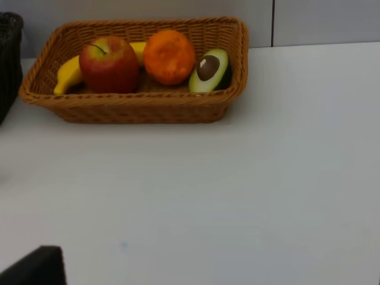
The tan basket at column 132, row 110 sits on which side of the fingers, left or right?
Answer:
Left
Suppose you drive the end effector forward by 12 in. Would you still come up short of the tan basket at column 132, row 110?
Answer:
Yes
